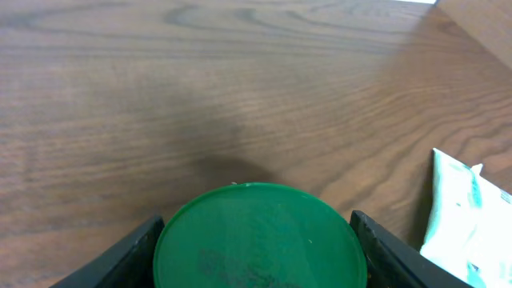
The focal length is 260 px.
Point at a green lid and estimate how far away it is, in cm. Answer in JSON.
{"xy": [257, 235], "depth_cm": 7.5}
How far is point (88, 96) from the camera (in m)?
0.201
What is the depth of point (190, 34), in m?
0.277
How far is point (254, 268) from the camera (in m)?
0.069
